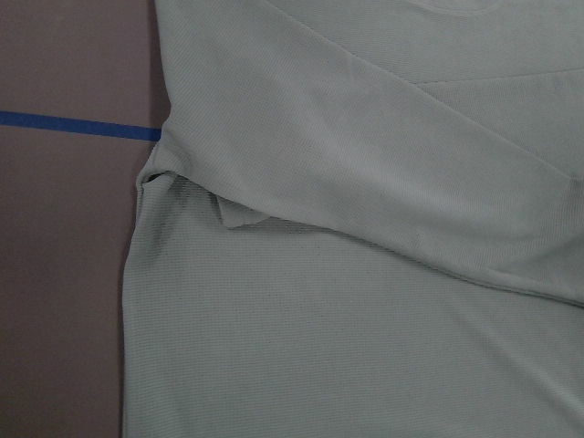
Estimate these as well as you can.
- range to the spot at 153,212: 11.7 inches
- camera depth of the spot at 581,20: 17.9 inches
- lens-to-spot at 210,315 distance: 11.7 inches
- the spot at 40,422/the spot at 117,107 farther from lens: The spot at 117,107
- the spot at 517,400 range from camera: 13.8 inches
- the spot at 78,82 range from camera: 11.9 inches
